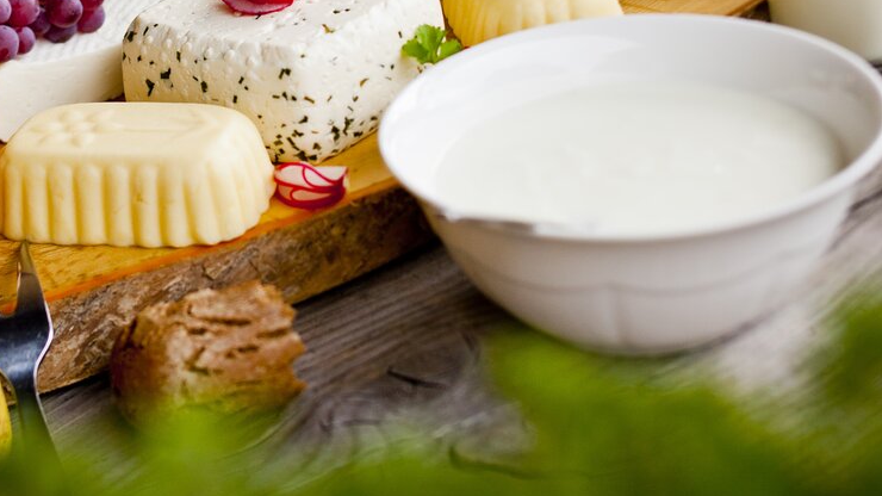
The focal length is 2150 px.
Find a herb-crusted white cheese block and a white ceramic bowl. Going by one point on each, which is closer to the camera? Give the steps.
Herb-crusted white cheese block: pixel (287, 55), depth: about 81.8 cm
White ceramic bowl: pixel (658, 264), depth: about 66.9 cm
Depths: 66.9 < 81.8
Closer to the camera: white ceramic bowl
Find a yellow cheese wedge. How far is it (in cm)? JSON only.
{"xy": [132, 177], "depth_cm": 78.0}
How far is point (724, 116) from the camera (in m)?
0.738
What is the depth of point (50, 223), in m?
0.799
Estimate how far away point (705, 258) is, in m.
0.668
